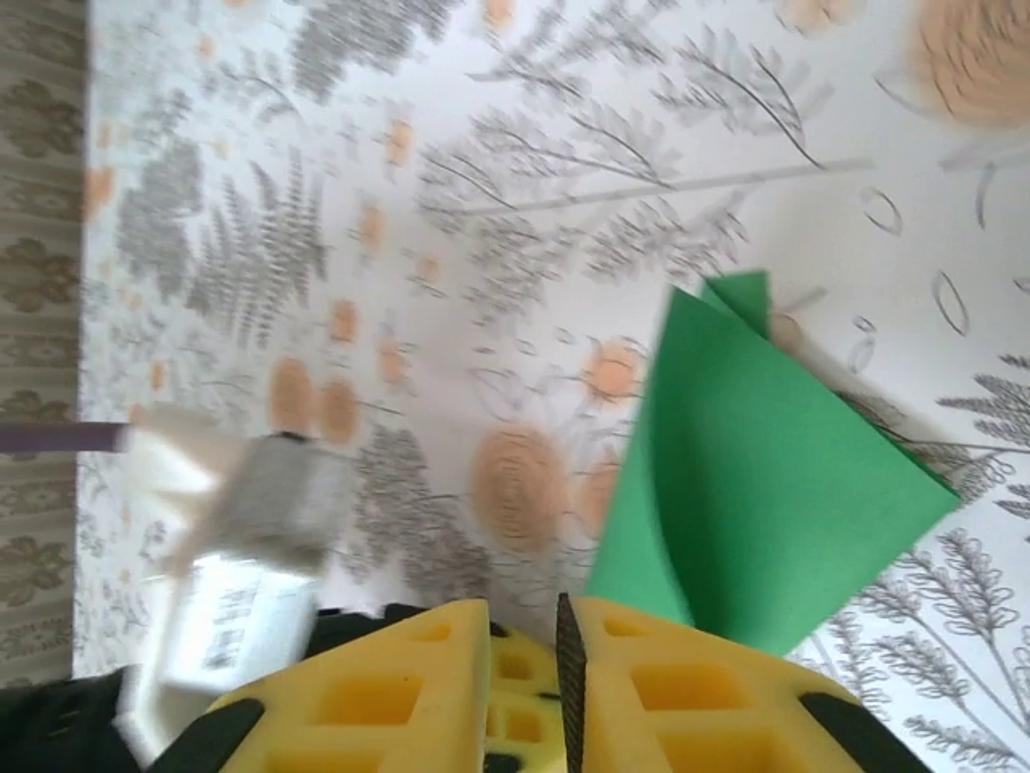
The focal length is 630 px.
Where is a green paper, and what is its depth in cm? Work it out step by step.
Location: (763, 503)
Edge pixels: (644, 398), (831, 613)
Apparent size = √((831 − 644)² + (613 − 398)²) = 285 px
True size ≈ 6.7 cm
Distance = focal length × true size ÷ apparent size = 630 × 6.7 ÷ 285 = 14.8 cm
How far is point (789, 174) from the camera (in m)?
0.150
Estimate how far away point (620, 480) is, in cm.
18.0
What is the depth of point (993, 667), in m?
0.124
